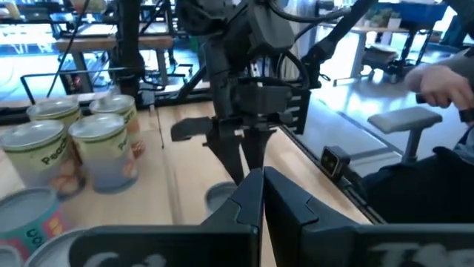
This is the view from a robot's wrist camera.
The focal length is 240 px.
### How long is the labelled can at pixel (98, 132) physically?
11.4 cm.

